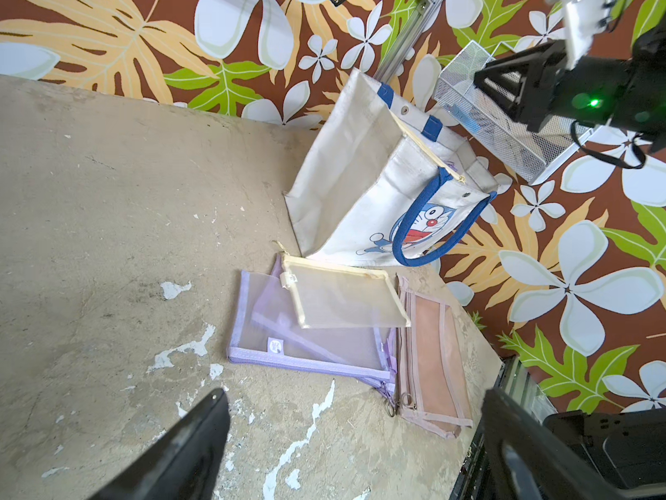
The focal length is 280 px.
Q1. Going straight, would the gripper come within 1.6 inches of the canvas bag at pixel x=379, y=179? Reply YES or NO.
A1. YES

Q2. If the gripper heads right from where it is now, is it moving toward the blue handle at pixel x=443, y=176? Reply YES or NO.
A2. YES

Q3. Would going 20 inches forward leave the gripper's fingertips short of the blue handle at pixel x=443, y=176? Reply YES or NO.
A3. NO

